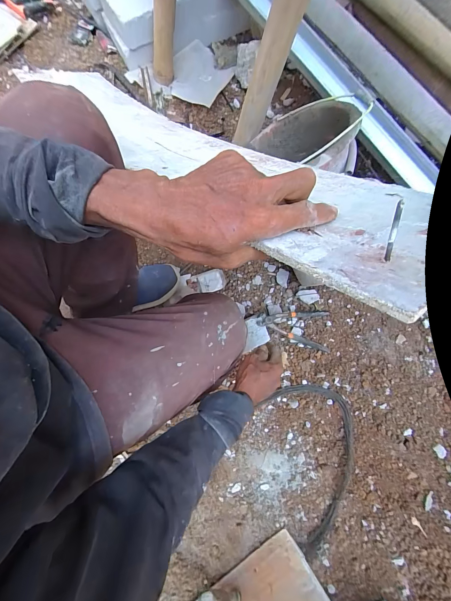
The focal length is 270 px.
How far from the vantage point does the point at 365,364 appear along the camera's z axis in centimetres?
70.7

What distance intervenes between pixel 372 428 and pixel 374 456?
0.213 ft

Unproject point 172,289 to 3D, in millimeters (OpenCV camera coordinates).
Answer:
(-142, -30, 725)

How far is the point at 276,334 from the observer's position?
73.9cm

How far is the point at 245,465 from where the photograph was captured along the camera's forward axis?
67.0 centimetres

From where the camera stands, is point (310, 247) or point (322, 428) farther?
point (322, 428)

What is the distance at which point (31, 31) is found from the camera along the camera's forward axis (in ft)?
2.985

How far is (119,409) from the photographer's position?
0.397 metres

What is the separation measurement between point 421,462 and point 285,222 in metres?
0.757

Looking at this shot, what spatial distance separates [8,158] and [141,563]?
378 mm

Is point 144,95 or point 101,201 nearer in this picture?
point 101,201

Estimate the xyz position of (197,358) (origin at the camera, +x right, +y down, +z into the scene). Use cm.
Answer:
(-4.7, 9.6, 44.3)

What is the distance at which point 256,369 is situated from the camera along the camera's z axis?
48.8 cm

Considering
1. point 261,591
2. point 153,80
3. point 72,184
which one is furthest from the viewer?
point 153,80

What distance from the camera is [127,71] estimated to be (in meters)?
0.879

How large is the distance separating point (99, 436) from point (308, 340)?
53.3 centimetres

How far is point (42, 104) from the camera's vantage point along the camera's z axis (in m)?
0.279

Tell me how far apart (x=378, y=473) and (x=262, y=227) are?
0.740 meters

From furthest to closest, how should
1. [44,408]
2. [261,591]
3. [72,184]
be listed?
[261,591] > [44,408] > [72,184]

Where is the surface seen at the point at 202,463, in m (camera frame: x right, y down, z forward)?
(-0.032, 0.229, 0.378)

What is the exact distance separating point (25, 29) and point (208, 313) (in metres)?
1.210

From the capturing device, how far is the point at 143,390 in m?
0.407

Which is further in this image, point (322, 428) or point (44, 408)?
point (322, 428)
